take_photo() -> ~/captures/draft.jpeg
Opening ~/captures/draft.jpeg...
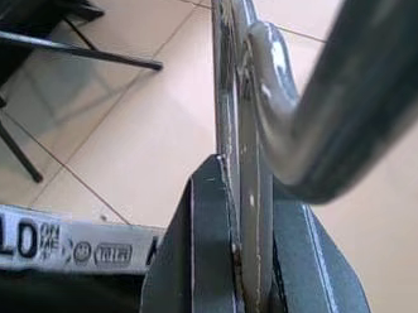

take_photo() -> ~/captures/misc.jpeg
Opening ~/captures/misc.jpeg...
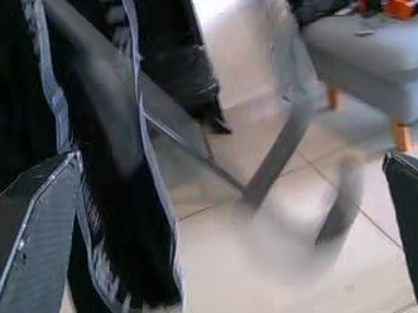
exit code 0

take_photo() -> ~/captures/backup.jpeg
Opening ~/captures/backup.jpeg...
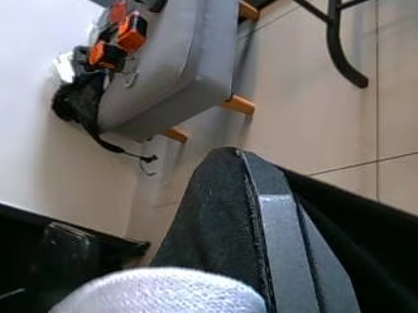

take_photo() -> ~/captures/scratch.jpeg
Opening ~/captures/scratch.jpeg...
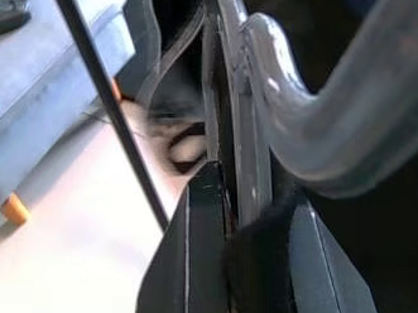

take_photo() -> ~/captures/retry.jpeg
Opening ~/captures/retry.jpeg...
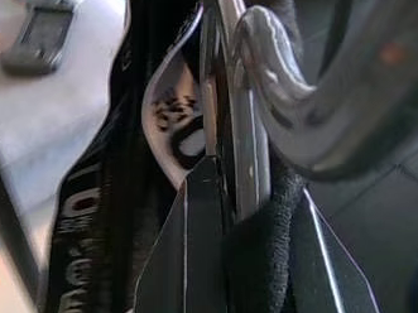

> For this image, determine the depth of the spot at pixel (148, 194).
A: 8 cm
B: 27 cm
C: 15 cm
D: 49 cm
C
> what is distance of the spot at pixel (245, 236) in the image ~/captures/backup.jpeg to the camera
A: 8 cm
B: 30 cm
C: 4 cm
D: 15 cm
A
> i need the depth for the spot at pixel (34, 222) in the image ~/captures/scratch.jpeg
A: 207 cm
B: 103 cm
B
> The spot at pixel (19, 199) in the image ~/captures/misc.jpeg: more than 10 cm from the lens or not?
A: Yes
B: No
B
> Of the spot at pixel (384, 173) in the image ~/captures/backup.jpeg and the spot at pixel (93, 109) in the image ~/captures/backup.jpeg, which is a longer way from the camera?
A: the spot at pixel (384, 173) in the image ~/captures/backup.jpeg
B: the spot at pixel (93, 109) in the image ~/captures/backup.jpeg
B
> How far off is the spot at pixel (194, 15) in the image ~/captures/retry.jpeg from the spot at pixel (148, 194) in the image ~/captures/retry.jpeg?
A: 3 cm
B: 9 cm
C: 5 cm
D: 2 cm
C
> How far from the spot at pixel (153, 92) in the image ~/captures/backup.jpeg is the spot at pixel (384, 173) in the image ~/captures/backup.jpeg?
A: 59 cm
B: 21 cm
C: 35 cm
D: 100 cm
A
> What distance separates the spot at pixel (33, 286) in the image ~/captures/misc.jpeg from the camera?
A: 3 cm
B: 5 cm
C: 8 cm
C
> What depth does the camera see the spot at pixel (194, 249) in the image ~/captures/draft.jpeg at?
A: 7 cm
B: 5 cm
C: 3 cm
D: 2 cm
A
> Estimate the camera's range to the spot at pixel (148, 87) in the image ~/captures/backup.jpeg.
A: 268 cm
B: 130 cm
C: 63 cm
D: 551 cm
B
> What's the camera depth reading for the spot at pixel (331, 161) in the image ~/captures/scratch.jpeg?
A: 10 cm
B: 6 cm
B
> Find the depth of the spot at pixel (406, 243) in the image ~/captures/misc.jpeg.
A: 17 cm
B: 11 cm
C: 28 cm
B
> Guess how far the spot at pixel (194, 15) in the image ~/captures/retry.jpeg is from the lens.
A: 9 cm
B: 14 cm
B
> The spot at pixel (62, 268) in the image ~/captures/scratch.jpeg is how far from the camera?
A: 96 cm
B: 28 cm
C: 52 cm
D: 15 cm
A
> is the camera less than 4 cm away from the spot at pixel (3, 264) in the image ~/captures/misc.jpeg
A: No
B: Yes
A
